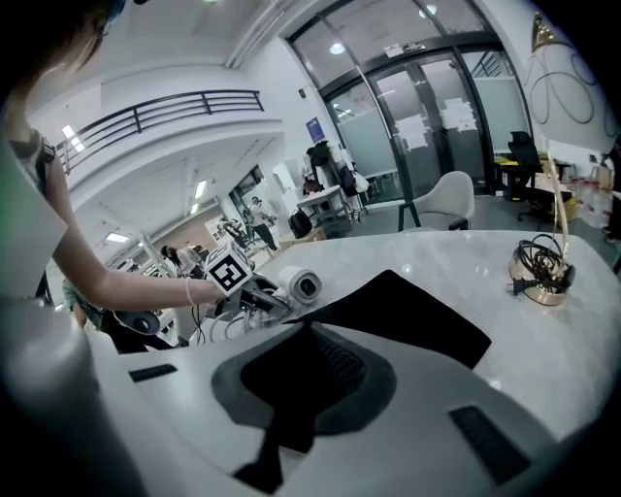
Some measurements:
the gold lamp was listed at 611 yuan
Q1. What depth would a depth sensor at the camera report for the point seen at (418, 311)? Report lengths in metres. Answer in JSON.
A1. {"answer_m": 0.21}

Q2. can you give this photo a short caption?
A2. reaching across a marble-look table in a bright workspace

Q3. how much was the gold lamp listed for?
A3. it was listed at 611 yuan.

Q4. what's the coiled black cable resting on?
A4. the gold lamp base

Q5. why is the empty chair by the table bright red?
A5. it's not red, it's light grey

